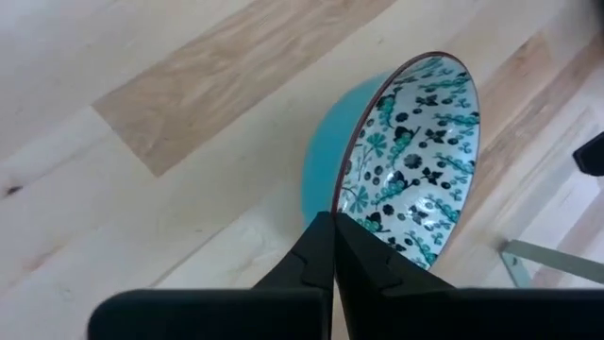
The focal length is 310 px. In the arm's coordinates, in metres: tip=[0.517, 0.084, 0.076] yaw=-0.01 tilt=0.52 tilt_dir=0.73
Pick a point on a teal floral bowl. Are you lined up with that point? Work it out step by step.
Teal floral bowl: at (393, 151)
Where the gripper would land: (268, 201)
Gap right in the picture ~ 0.066 m
Gap up in the picture ~ 0.030 m
Picture right, in the arm's axes = (cos(yaw), sin(yaw)) = (cos(-0.01), sin(-0.01)) = (1.000, -0.010)
Picture up, in the arm's axes = (-sin(yaw), cos(yaw)) = (0.010, 1.000)
Move = gap right * picture right + gap up * picture up = 0.066 * (1.000, -0.010) + 0.030 * (0.010, 1.000) = (0.066, 0.029) m
Target = tip + move = (0.517, 0.084) + (0.066, 0.029) = (0.583, 0.113) m
Distance to move = sqrt(0.066**2 + 0.029**2) = 0.072 m
Lined up (within 0.02 m)? 0.072 >= 0.02, so no
